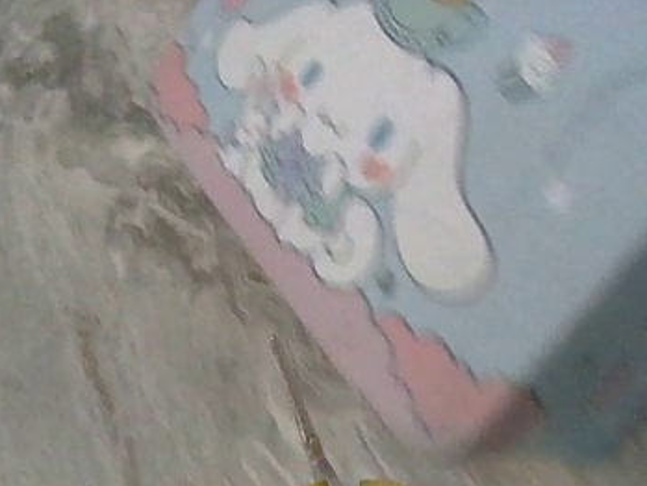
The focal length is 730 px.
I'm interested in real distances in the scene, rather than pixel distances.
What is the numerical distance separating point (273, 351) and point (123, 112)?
0.200 meters

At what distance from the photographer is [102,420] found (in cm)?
34.3

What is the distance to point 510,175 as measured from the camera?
14.5 cm

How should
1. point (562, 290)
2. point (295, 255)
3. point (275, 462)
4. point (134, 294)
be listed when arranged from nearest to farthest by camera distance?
point (562, 290) < point (295, 255) < point (275, 462) < point (134, 294)

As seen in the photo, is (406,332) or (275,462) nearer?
(406,332)

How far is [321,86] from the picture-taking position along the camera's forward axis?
0.623 ft

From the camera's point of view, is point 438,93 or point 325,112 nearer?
point 438,93

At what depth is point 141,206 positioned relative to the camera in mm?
373

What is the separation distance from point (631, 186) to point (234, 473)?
0.656 ft

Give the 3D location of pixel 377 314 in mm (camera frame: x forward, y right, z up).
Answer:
(157, 12, -16)

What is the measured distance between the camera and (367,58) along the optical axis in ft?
0.593

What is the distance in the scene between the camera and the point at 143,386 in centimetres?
32.9

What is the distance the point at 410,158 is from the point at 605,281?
0.054 meters

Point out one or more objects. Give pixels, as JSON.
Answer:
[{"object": "thin silvery key", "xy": [303, 429]}]

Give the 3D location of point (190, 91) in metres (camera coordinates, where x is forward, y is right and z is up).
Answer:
(0.231, -0.042, 0.048)

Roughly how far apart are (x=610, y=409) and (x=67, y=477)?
0.274 m

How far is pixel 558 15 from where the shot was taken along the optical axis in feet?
0.482

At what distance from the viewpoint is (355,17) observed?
7.40 inches
